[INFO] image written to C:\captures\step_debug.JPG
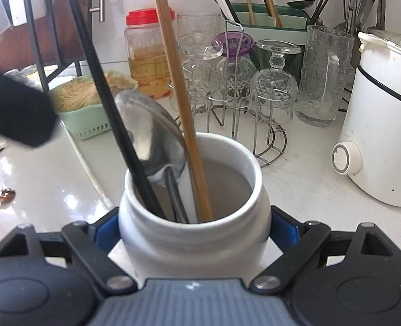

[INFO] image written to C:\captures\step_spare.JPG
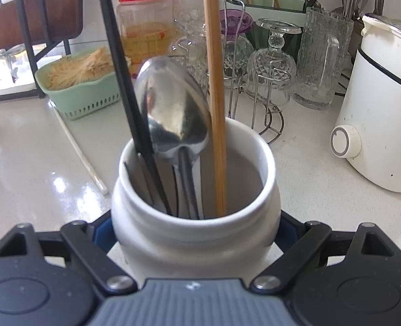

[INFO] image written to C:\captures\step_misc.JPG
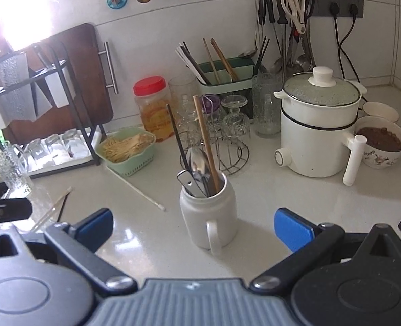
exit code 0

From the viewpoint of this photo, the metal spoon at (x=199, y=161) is 14.7 inches away.
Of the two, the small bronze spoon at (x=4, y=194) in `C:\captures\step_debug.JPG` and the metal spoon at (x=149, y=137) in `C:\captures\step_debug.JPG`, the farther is the small bronze spoon.
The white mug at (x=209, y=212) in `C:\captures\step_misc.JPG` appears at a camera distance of 14.1 inches.
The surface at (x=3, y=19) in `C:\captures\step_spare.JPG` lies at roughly 13.1 inches from the camera.
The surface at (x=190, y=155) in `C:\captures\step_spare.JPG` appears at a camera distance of 3.8 inches.
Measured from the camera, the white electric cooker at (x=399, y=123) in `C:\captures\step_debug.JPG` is 7.4 inches away.
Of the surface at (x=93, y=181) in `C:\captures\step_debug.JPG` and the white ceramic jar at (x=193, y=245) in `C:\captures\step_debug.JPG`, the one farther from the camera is the surface at (x=93, y=181) in `C:\captures\step_debug.JPG`.
